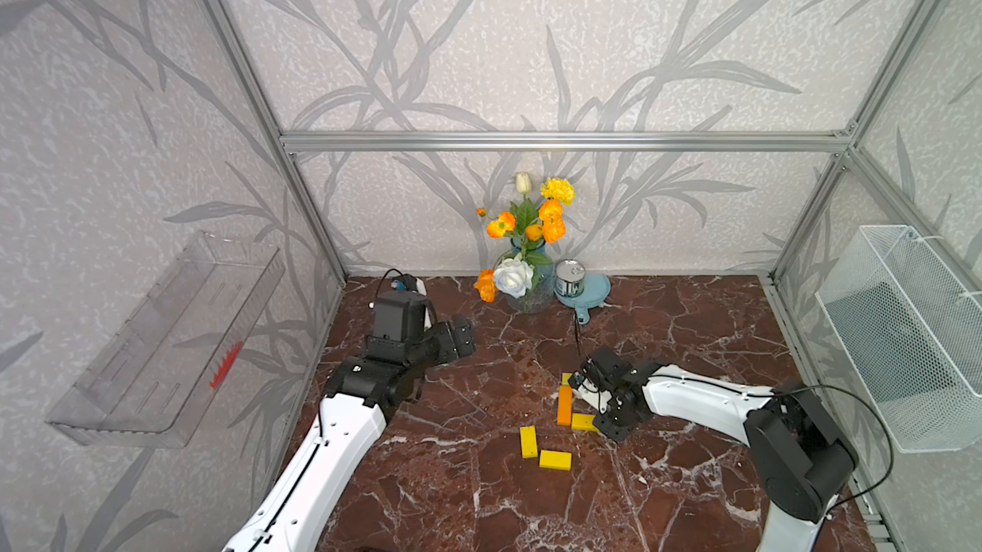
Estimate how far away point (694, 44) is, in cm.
84.5
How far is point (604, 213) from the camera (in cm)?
113.6
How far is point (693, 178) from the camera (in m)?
1.063
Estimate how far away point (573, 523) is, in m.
0.830
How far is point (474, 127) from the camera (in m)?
0.960
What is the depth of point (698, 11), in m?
0.801
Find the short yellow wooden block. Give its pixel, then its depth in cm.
(549, 458), 90.3 cm
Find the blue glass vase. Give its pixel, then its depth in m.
(527, 251), 1.016 m
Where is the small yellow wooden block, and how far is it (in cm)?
(528, 434), 93.1 cm
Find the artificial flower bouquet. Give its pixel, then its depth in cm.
(538, 217), 78.6 cm
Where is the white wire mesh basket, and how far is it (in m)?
(961, 389), 0.598 m
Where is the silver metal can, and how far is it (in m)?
(570, 271), 1.163 m
